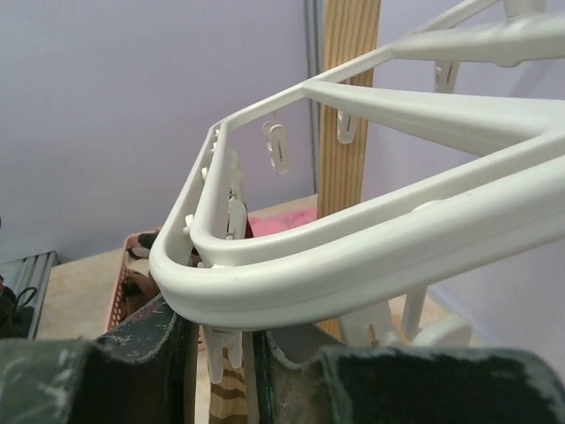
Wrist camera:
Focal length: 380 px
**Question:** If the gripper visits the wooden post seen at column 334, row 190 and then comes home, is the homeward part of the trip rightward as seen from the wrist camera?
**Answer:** no

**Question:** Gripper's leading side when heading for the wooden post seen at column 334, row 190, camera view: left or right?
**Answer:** right

